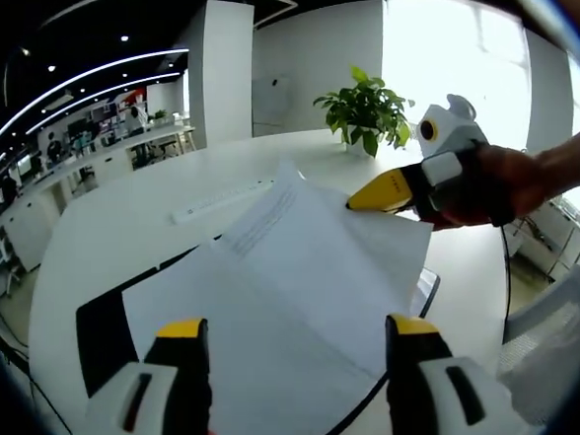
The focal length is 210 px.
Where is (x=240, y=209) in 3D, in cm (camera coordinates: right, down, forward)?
(-10.3, -1.7, 42.3)

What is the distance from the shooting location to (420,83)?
1582mm

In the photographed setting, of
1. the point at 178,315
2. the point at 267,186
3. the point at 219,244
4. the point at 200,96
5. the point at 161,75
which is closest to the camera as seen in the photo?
the point at 178,315

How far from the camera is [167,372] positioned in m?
0.050

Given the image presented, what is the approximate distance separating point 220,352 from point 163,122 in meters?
4.757

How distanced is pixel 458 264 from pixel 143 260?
1.787 ft

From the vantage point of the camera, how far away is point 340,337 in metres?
0.181

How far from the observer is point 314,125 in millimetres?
2752

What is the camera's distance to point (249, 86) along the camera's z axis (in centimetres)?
247.7

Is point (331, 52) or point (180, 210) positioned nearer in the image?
point (180, 210)

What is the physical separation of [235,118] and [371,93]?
2.394 metres

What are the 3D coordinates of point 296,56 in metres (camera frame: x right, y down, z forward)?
(0.072, -2.408, 2.427)

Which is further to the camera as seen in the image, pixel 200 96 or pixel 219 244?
pixel 200 96

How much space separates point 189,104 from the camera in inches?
95.73

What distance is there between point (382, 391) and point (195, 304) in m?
0.231

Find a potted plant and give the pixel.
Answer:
(365, 108)

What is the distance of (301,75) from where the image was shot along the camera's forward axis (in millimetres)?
2519

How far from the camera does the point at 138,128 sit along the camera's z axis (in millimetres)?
3132
